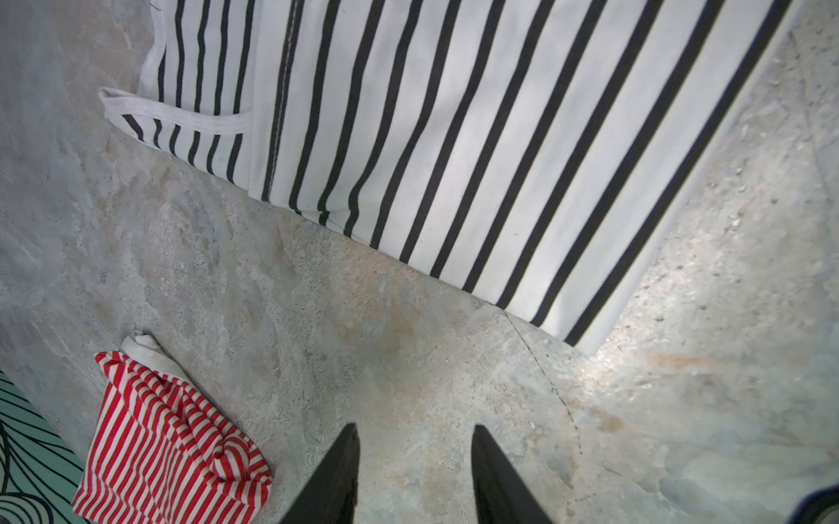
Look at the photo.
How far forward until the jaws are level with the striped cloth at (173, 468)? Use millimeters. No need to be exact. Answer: 90mm.
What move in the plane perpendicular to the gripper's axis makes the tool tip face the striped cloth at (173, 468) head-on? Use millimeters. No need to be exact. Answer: You'd go 198mm to the left and 160mm down.
